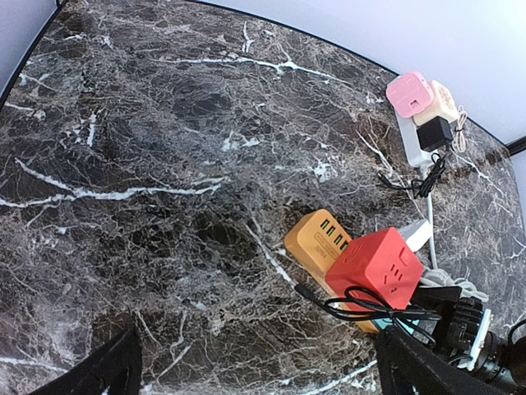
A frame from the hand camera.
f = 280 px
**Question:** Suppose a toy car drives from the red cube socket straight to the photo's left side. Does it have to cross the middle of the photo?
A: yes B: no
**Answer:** A

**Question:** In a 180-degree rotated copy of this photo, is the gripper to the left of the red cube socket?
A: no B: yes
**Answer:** A

